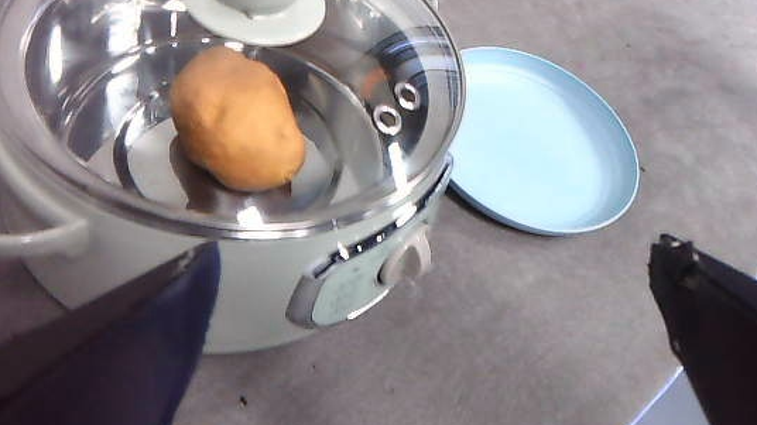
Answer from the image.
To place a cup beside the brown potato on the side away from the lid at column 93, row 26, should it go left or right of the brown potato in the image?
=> right
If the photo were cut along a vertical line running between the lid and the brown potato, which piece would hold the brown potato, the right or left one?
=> right
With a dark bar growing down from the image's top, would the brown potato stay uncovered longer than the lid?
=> yes
